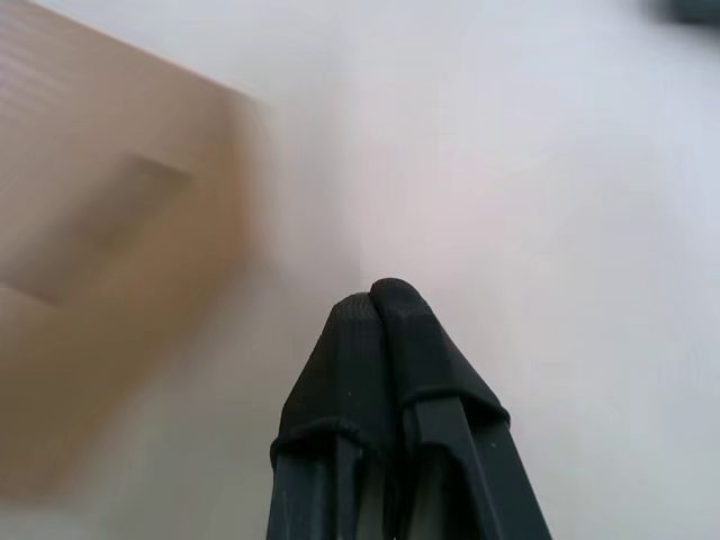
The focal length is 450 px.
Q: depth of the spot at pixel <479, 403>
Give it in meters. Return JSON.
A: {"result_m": 0.062}
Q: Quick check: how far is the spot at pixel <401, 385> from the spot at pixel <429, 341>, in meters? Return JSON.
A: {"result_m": 0.009}
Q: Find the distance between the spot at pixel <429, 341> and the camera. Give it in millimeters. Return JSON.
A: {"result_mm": 67}
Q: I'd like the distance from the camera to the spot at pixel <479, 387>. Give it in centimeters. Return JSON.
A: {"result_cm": 6.4}
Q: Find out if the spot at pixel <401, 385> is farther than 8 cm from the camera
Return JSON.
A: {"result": false}
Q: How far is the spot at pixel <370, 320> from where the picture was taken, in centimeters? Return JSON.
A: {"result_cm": 7.5}
